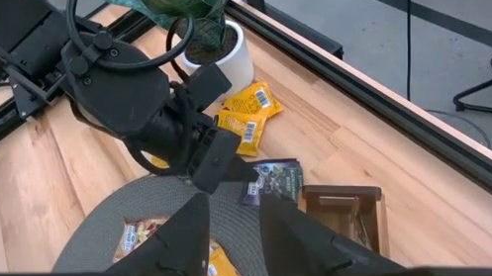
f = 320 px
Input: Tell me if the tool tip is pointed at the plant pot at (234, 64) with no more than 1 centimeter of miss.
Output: no
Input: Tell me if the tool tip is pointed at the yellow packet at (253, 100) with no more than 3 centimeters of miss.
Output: no
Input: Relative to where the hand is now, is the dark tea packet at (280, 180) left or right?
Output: right
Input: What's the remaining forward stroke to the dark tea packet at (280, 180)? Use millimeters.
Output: around 244 millimeters
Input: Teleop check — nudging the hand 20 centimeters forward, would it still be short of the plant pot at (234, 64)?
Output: yes
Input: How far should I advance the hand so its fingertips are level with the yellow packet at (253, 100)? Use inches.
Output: around 14.1 inches
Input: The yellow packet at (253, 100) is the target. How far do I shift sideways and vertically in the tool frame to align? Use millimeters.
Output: right: 57 millimeters; down: 36 millimeters
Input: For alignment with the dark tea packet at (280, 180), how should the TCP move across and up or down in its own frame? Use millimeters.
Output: right: 76 millimeters; down: 107 millimeters
